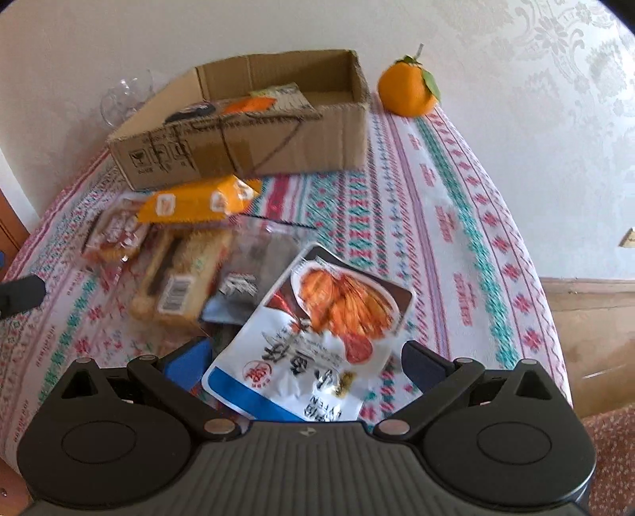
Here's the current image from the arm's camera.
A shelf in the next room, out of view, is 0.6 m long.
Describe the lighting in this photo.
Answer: The scene is lit by soft, fairly even indoor light.
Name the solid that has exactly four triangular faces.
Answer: A tetrahedron
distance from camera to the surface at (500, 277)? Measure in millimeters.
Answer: 178 mm
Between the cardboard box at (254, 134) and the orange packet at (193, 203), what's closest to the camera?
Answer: the orange packet
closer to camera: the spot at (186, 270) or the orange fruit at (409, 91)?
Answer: the spot at (186, 270)
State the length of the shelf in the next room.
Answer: 0.6 m
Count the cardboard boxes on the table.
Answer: There is one cardboard box.
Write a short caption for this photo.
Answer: Packaged foods and an orange on a patterned tablecloth
